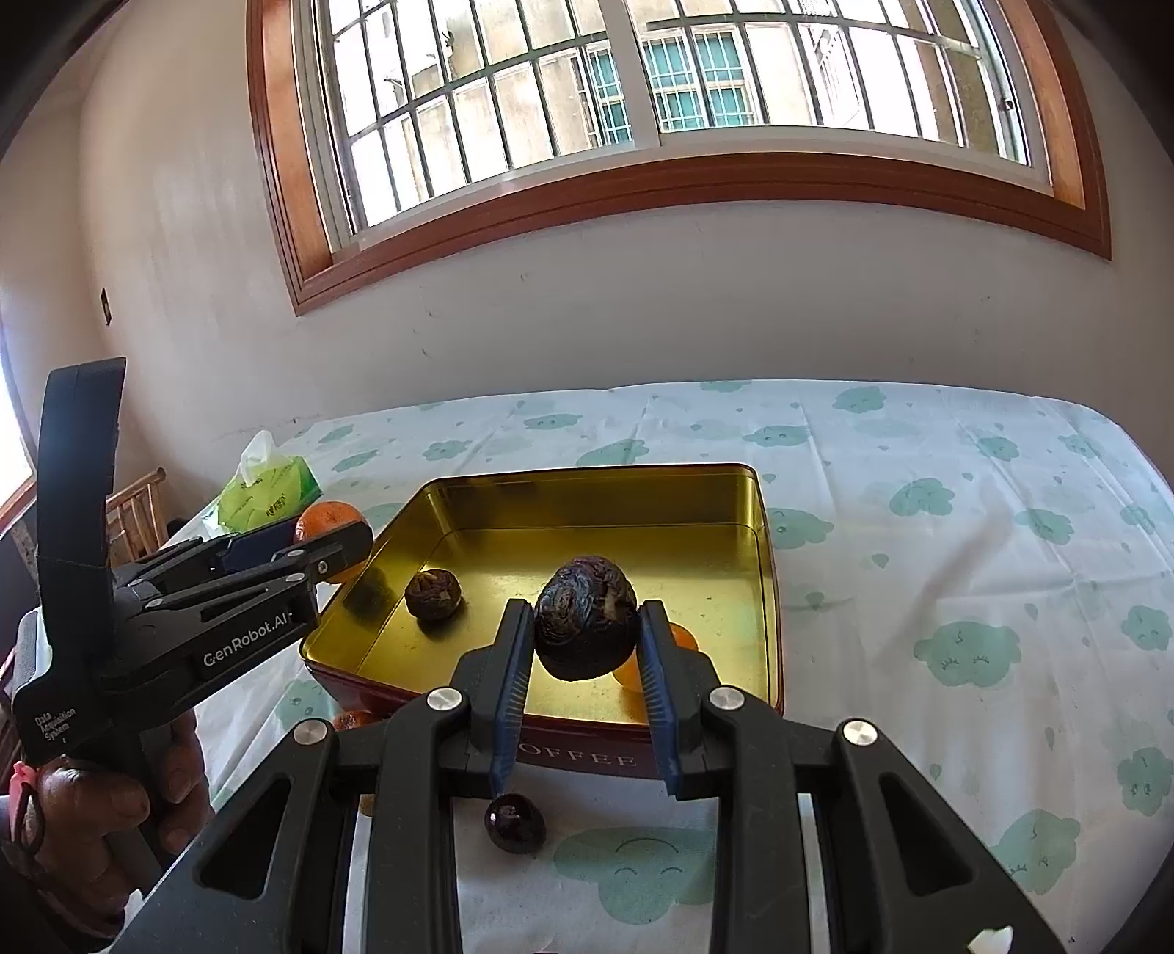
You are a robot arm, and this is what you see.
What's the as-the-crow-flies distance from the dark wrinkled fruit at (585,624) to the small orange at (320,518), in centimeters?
15.2 centimeters
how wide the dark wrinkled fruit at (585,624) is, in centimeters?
2.7 centimeters
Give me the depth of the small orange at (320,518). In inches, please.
7.5 inches
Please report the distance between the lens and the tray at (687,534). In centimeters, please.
30.1 centimeters
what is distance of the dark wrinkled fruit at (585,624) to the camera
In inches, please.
4.4 inches
